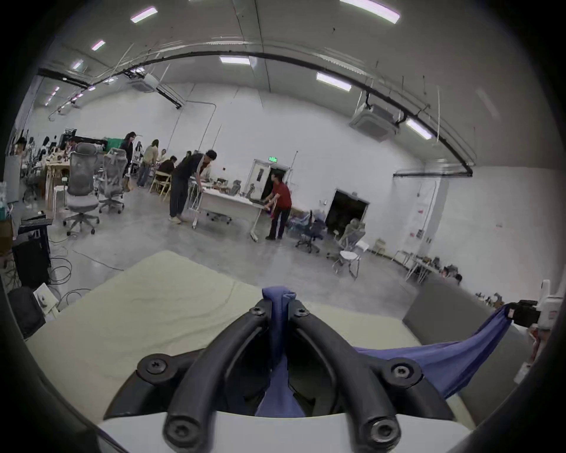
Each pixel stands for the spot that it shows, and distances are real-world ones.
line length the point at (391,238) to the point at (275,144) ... 6.51 m
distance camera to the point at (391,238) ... 6.69 m
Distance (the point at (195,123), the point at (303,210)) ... 6.14 m
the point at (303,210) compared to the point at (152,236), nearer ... The point at (152,236)
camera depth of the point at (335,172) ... 6.27 m
